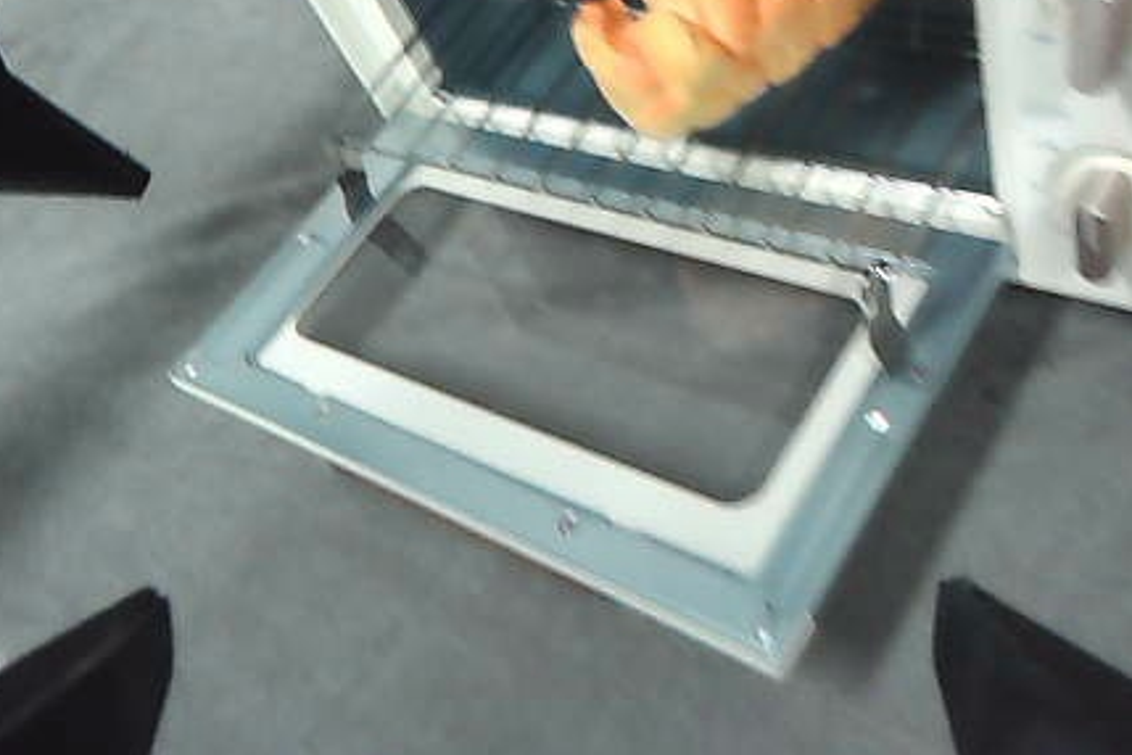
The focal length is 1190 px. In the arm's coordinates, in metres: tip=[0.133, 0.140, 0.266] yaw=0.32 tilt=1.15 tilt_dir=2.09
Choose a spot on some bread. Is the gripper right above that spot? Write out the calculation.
Bread: at (734, 3)
Where the gripper would land: below the picture
Error right in the picture ≈ 0.011 m
Error up in the picture ≈ 0.281 m
Picture right, in the arm's axes = (cos(yaw), sin(yaw)) = (cos(0.32), sin(0.32)) = (0.949, 0.315)
Picture up, in the arm's axes = (-sin(yaw), cos(yaw)) = (-0.315, 0.949)
Move = error right * picture right + error up * picture up = 0.011 * (0.949, 0.315) + 0.281 * (-0.315, 0.949) = (-0.078, 0.270) m
New position = tip + move = (0.133, 0.140) + (-0.078, 0.270) = (0.055, 0.410) m
Length of the move = sqrt((-0.078)^2 + 0.270^2) = 0.281 m
Lined up (within 0.02 m)? 0.281 >= 0.02, so no
